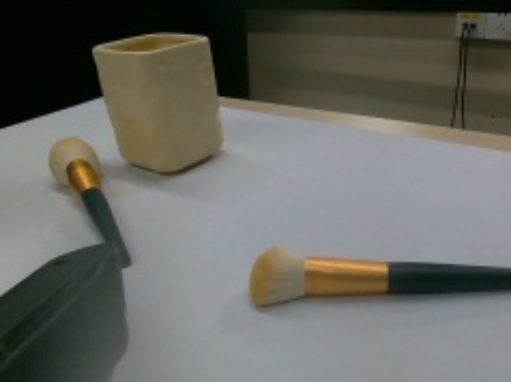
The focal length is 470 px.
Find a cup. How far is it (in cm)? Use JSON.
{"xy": [155, 67], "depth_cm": 37.3}
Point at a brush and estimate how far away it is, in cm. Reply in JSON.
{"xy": [290, 275], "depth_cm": 25.2}
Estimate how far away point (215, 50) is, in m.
1.318
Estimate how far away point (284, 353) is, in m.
0.227
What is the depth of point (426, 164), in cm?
41.2
